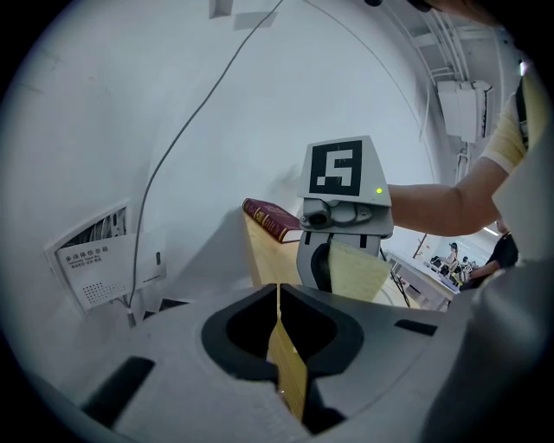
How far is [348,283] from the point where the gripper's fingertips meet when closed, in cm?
6.8

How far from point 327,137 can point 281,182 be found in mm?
331

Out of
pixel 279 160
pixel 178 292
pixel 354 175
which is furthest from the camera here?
pixel 178 292

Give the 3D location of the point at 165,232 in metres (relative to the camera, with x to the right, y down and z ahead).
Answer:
(-0.477, 0.046, 0.463)

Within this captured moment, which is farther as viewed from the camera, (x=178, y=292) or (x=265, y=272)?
(x=178, y=292)

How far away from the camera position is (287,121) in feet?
1.543

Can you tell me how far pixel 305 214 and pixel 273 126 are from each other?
19.76 inches

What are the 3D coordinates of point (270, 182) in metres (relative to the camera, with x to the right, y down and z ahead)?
(-0.027, -0.170, 0.548)

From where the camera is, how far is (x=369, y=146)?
3.64 inches

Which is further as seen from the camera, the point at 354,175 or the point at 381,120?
the point at 381,120

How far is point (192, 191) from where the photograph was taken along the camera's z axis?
17.73 inches

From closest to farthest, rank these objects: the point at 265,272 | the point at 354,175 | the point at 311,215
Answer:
1. the point at 354,175
2. the point at 311,215
3. the point at 265,272

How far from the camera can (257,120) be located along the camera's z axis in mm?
433

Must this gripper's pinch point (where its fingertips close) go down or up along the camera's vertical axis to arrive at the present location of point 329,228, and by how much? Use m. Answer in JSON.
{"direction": "up", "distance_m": 0.045}

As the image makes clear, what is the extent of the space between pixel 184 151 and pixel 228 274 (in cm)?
60.3

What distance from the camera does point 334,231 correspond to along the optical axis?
0.137 meters

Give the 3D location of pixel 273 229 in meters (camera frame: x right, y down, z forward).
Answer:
(-0.008, 0.023, 0.364)

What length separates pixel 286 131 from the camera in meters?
0.485

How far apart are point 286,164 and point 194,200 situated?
41.0 centimetres

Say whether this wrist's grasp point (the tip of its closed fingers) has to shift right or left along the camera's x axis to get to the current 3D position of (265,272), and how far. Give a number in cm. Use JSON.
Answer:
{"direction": "left", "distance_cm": 2.8}

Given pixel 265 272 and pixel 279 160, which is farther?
pixel 279 160

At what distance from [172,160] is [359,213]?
572 millimetres

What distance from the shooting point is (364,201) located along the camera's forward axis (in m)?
0.098

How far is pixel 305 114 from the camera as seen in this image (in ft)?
1.570

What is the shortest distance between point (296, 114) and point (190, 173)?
19.58 inches

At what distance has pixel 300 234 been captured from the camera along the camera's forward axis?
0.412 metres

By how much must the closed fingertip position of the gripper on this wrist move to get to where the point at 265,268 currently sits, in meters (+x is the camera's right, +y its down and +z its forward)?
(-0.029, 0.034, 0.123)
